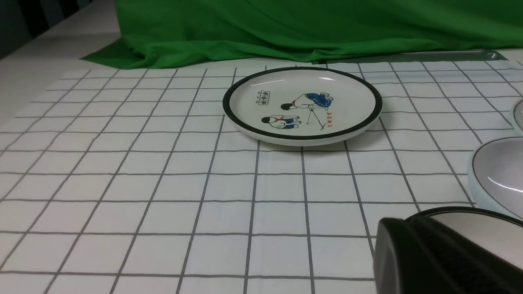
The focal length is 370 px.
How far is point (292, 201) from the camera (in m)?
0.333
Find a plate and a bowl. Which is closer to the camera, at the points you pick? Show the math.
Plate: pixel (295, 106), depth ≈ 46.5 cm
Bowl: pixel (496, 158), depth ≈ 36.1 cm
Comparison: 36.1 < 46.5
Closer to the camera: bowl
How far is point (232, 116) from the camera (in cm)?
41.6
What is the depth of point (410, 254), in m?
0.080
